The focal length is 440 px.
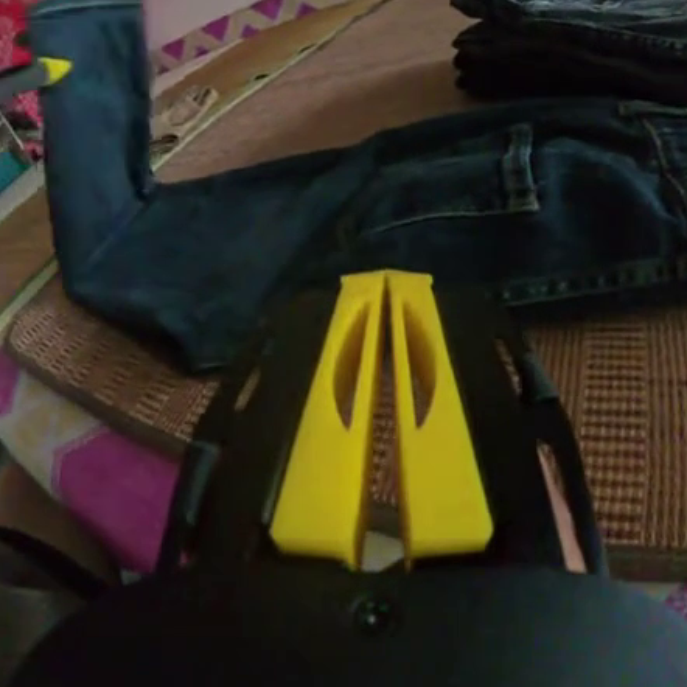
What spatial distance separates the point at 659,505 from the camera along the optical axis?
227 millimetres

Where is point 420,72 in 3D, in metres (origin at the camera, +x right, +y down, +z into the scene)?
(0.167, -0.597, 0.844)

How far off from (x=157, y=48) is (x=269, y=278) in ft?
11.46

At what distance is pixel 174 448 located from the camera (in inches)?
16.82

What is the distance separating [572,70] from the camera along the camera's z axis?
1.508 ft

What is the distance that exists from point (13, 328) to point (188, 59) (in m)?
3.20

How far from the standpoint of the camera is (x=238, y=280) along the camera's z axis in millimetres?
524

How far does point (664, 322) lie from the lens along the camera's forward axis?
29.6cm

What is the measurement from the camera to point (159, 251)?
26.22 inches

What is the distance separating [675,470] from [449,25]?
1.34 metres

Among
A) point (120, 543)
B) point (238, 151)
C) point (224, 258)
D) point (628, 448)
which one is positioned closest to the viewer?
point (628, 448)

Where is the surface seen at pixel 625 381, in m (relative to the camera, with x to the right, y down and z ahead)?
(0.207, 0.035, 0.285)

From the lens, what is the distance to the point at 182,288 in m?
0.56

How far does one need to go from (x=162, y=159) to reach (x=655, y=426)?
119.3 cm

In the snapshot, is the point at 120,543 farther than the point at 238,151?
No

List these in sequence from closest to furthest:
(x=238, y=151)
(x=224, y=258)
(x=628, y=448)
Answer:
1. (x=628, y=448)
2. (x=224, y=258)
3. (x=238, y=151)

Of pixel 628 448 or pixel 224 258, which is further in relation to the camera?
pixel 224 258

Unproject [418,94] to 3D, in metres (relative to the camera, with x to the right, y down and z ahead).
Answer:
(0.143, -0.480, 0.753)

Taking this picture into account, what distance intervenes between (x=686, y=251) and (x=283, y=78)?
4.266 feet

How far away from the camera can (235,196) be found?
2.265ft

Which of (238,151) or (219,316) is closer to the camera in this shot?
(219,316)

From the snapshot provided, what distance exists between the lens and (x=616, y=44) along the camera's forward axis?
39.3 centimetres

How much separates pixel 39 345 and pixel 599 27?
996 mm
